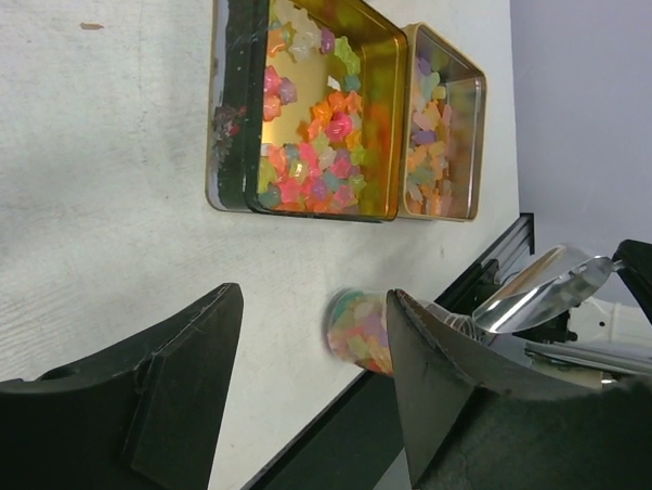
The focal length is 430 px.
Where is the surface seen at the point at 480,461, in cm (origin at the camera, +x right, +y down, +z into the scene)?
(2.2, 3.1, 6.0)

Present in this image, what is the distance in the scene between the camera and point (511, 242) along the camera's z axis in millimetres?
809

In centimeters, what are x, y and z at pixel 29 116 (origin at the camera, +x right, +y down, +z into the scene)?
(-15.3, -6.6, 21.8)

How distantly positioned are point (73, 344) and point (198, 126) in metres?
0.158

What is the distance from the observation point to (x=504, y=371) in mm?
77

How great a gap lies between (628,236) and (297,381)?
28.56 inches

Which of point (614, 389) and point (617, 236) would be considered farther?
point (617, 236)

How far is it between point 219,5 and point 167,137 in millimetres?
100

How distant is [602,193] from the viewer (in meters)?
0.780

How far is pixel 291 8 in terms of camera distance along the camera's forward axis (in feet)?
1.086

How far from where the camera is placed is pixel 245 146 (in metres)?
0.268

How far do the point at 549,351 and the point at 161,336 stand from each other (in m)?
0.931

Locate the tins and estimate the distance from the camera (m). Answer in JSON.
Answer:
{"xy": [386, 103], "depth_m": 0.400}

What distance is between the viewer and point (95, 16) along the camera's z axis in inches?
9.38

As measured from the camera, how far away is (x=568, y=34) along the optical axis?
705 mm

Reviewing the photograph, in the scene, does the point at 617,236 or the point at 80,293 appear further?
the point at 617,236

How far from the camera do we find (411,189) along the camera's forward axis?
47.6 cm

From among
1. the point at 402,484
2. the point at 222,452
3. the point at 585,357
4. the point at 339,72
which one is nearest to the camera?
the point at 222,452
